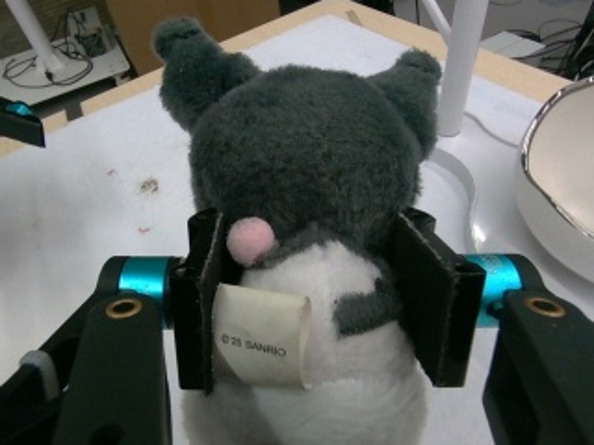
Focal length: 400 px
- more distant of the spot at pixel (531, 102) / the curled paper tag at (262, 336): the spot at pixel (531, 102)
- the spot at pixel (201, 80) camera range: 97 millimetres
- the spot at pixel (275, 43) z distance from camera: 527 millimetres
- camera proximity the spot at pixel (568, 147) vs the spot at pixel (52, 73): the spot at pixel (568, 147)
- estimated depth of the spot at pixel (518, 49): 1366 millimetres
- depth at the spot at pixel (474, 206): 292 millimetres
- true distance the spot at pixel (52, 73) to the curled paper tag at (262, 336): 2193 millimetres
